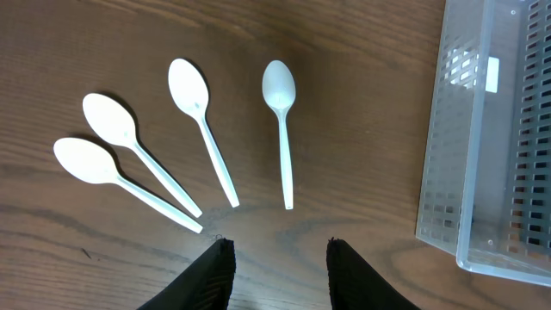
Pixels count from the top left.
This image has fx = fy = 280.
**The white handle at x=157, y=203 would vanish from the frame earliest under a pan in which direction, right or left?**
right

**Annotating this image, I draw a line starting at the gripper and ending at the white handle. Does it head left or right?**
left

